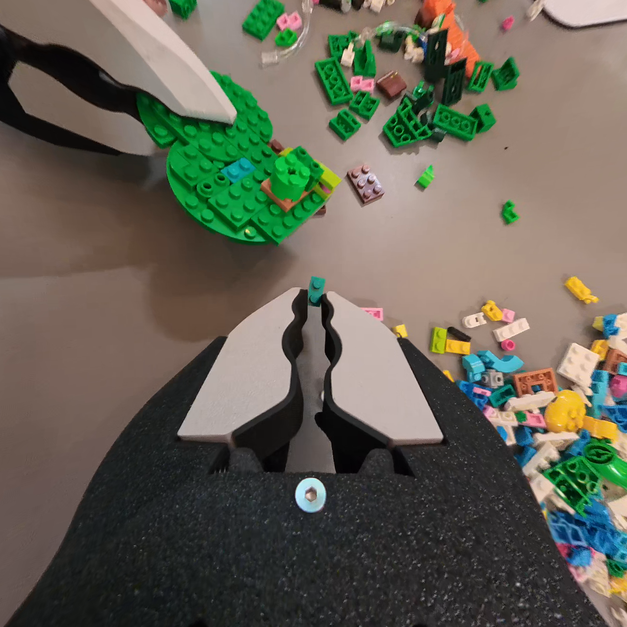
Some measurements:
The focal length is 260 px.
How distant is the surface at (154, 306) from the surface at (41, 87)?
10.3 centimeters
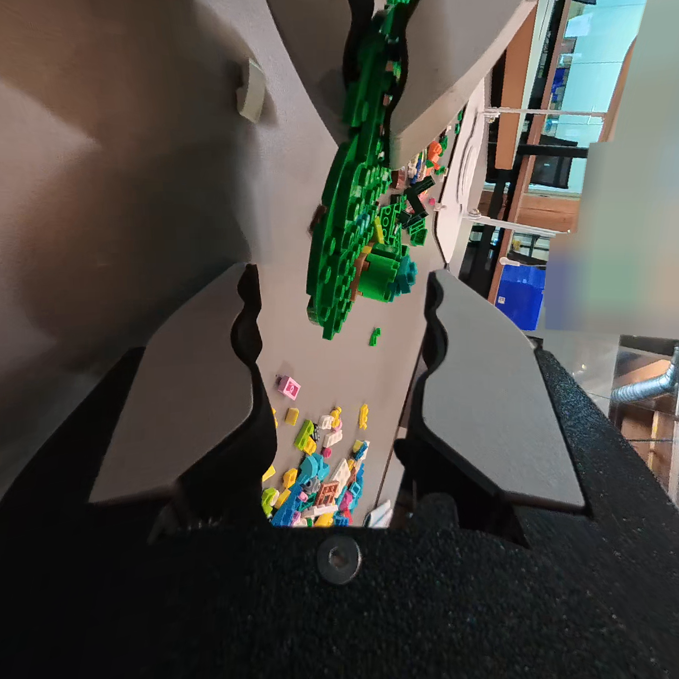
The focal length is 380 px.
How distant is the surface at (282, 166) from the surface at (38, 43)?
8.5 centimeters
